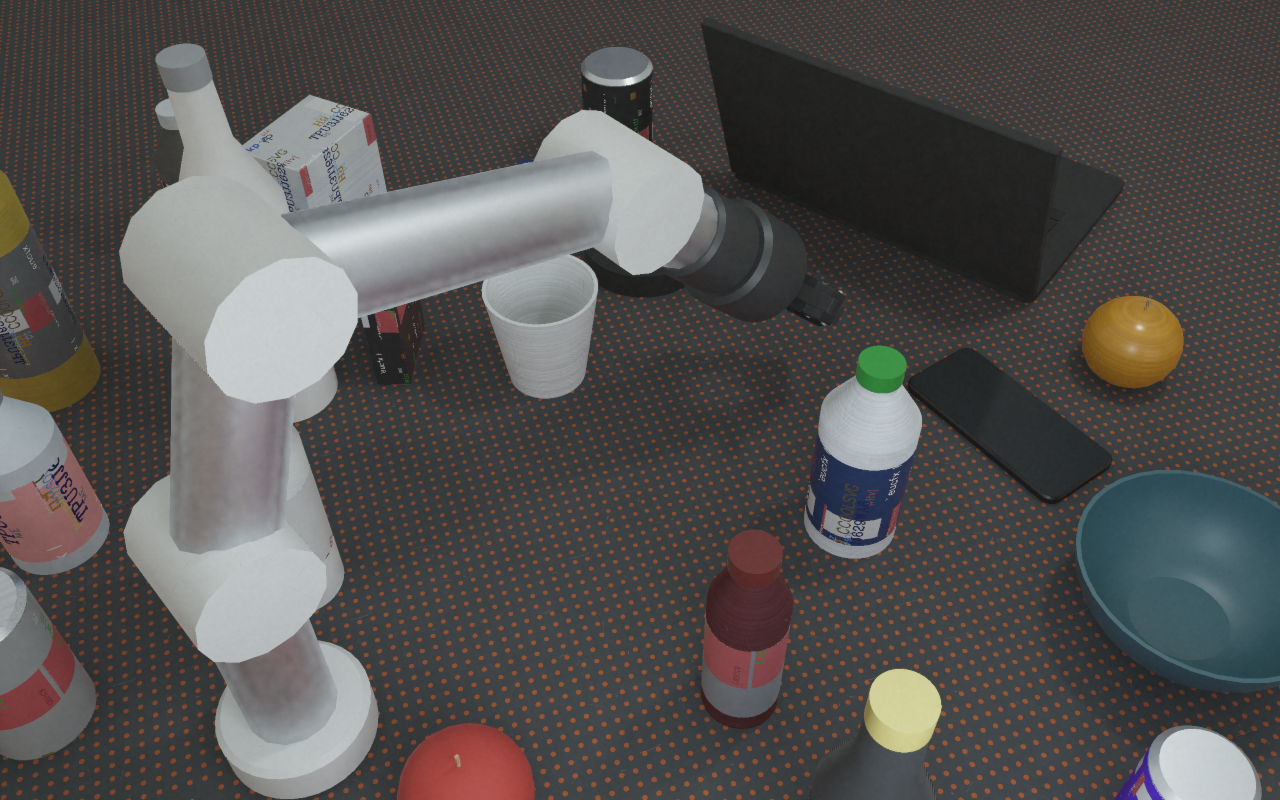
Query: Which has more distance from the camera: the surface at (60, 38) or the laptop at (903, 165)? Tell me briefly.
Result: The surface at (60, 38), by depth.
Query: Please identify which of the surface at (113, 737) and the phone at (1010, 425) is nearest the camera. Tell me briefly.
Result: the surface at (113, 737)
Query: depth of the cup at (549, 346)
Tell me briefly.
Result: Roughly 0.868 m from the viewpoint.
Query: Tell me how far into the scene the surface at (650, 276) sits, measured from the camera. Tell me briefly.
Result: Its depth is about 0.989 m.
